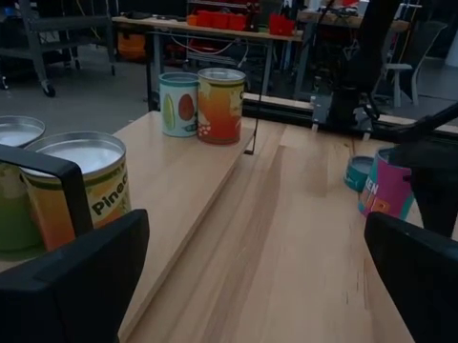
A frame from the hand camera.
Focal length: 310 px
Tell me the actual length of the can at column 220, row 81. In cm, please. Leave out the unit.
10.7
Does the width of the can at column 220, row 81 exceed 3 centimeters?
Yes
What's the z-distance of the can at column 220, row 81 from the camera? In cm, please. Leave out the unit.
41.4
